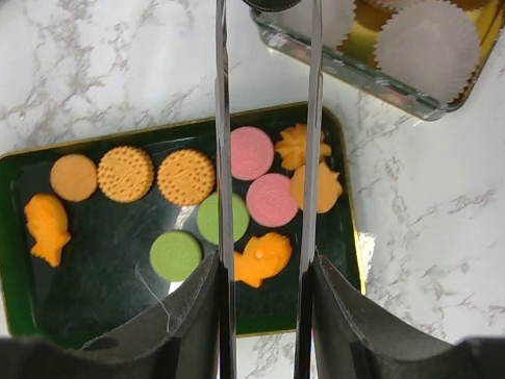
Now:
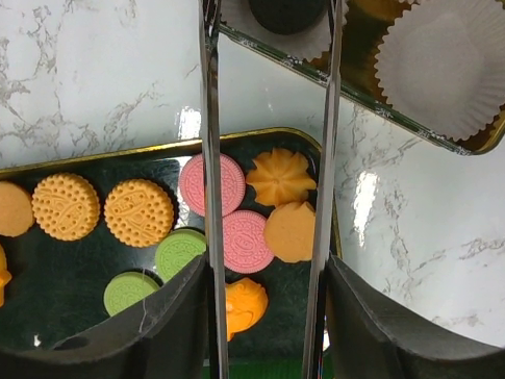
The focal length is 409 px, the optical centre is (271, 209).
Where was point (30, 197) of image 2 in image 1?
[96, 166]
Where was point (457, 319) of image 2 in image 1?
[452, 266]
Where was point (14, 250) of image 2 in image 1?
[75, 214]
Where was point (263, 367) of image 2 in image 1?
[286, 316]
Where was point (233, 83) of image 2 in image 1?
[266, 76]
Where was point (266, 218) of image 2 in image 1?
[290, 178]
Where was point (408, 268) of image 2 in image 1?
[408, 222]
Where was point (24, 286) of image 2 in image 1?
[79, 248]
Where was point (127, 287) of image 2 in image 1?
[171, 243]
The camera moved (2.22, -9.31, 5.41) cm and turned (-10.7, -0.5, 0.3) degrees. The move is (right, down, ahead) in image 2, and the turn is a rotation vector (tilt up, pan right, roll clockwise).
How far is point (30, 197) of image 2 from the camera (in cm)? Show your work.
In image 1: (96, 166)
Lens distortion: small
With the camera's turn undone = (96, 166) rotated by (10.7, 0.5, -0.3) degrees = (93, 88)
Shift in y = 88 − 197 = -109 px
Pixels from centre = 88 − 209 = -121 px
Depth = (focal length × move down − pixels from centre × move ahead) / shift = (409 × (-9.31) − (-121) × 5.41) / (-109) = (-3807.79 − (-654.61)) / (-109) = -3153.18 / (-109) = 28.9 cm
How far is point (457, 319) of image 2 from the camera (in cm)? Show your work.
In image 1: (452, 266)
Lens distortion: small
With the camera's turn undone = (452, 266) rotated by (10.7, 0.5, -0.3) degrees = (455, 188)
Shift in y = 188 − 319 = -131 px
Pixels from centre = 188 − 209 = -21 px
Depth = (focal length × move down − pixels from centre × move ahead) / shift = (409 × (-9.31) − (-21) × 5.41) / (-131) = (-3807.79 − (-113.61)) / (-131) = -3694.18 / (-131) = 28.2 cm
